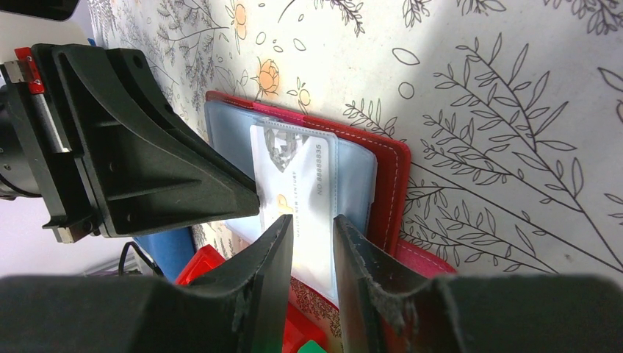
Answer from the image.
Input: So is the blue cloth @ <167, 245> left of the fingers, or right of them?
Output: Left
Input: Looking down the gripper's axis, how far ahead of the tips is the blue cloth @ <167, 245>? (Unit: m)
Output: Approximately 0.084 m
